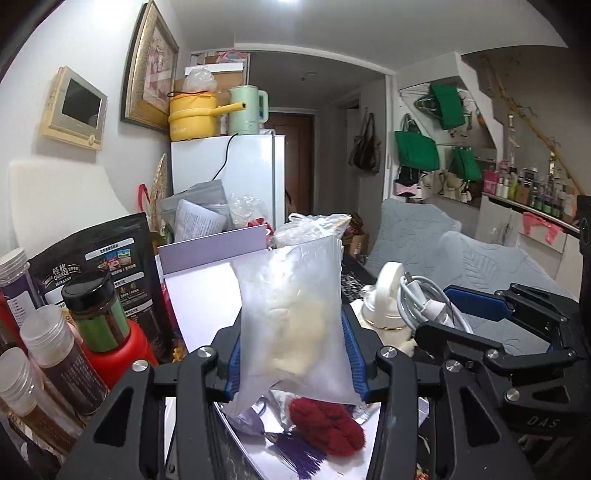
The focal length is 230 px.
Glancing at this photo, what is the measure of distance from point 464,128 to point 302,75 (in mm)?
1887

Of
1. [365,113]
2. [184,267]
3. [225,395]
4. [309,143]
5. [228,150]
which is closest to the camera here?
[225,395]

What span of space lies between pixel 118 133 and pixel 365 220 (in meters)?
2.352

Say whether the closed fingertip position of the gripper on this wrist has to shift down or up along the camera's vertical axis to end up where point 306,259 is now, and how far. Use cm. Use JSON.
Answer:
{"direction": "up", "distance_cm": 3.0}

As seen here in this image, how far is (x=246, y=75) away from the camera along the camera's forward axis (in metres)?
1.267

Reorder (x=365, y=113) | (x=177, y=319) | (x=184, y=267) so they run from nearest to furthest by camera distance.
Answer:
(x=177, y=319)
(x=184, y=267)
(x=365, y=113)

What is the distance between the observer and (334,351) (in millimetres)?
97

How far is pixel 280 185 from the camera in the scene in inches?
39.57

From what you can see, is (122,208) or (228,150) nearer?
(122,208)

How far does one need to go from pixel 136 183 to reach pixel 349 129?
9.031 feet

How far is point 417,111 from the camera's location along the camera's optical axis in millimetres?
1627

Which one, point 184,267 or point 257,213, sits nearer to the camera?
point 184,267

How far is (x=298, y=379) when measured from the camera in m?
0.094

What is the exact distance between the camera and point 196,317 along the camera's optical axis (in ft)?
1.074

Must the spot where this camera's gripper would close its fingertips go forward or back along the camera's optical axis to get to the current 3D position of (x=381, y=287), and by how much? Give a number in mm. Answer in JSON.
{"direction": "forward", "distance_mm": 145}

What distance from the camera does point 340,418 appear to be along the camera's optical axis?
214mm

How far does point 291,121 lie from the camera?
3429 millimetres

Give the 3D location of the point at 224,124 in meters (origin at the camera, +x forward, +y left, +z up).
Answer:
(0.980, 0.354, 0.631)

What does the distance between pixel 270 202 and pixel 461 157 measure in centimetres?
206.1

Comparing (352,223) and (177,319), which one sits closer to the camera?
(177,319)

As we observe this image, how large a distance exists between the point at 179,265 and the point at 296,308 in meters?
0.351

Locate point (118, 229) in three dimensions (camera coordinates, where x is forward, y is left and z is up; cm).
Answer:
(26.4, 26.4, 3.1)

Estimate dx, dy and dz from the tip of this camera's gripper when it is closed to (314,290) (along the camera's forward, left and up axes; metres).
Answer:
(-0.025, -0.010, 0.016)

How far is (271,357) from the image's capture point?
0.300 ft

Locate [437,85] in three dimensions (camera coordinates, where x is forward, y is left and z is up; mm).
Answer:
(1415, -1376, 1576)

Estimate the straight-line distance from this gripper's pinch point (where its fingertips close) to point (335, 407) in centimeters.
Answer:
18.6
